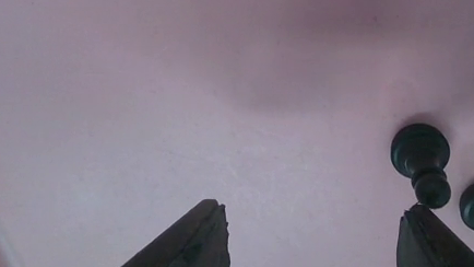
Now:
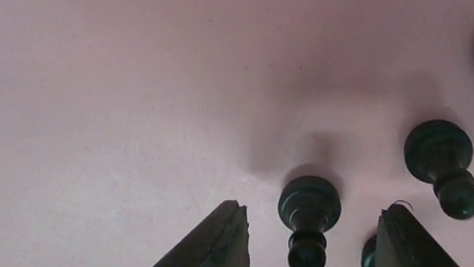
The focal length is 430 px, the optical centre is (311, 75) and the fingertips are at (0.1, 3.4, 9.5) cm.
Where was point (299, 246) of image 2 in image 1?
[426, 180]
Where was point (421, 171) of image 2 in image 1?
out of view
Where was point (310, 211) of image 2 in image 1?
[425, 153]
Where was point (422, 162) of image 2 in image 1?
out of view
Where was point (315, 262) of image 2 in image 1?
[441, 192]
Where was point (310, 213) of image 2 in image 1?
[425, 154]
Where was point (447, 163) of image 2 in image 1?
out of view
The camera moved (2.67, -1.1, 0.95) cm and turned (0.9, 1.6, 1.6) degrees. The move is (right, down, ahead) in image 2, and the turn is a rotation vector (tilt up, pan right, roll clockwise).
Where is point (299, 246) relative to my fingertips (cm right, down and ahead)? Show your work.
Same point in image 1: (426, 180)
Lens distortion: small
With the camera's turn undone = (426, 180) rotated by (-0.9, -1.6, -1.6) degrees = (417, 183)
Shift in x = 417 - 299 = 118 px
Pixels from centre = 417 - 311 = 106 px
Depth = (focal length * move right - pixels from centre * move ahead) / shift = (430 * 2.67 - 106 * 0.95) / 118 = (1148.1 - 100.7) / 118 = 1047.4 / 118 = 8.9 cm
Right of the camera = (x - centre x) * depth / focal length = (299 - 311) * 8.9 / 430 = -0.2 cm
Down from the camera = (y - centre y) * depth / focal length = (246 - 75) * 8.9 / 430 = 3.5 cm
From the fingertips = (right, down, depth) - fingertips = (-0.2, 3.5, 8.9) - (0.1, 3.4, 9.5) = (-0.3, 0.1, -0.6) cm
If I closed now, would that point be between the fingertips? yes
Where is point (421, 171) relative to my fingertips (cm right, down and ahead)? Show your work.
Same point in image 1: out of view, so can't triangulate
Estimated depth: about 9.7 cm
Right of the camera = (x - centre x) * depth / focal length = (421 - 311) * 9.7 / 430 = 2.5 cm
Down from the camera = (y - centre y) * depth / focal length = (171 - 75) * 9.7 / 430 = 2.2 cm
From the fingertips = (right, down, depth) - fingertips = (2.5, 2.2, 9.7) - (0.1, 3.4, 9.5) = (2.4, -1.2, 0.2) cm
If I closed now, would that point be between the fingertips? maybe
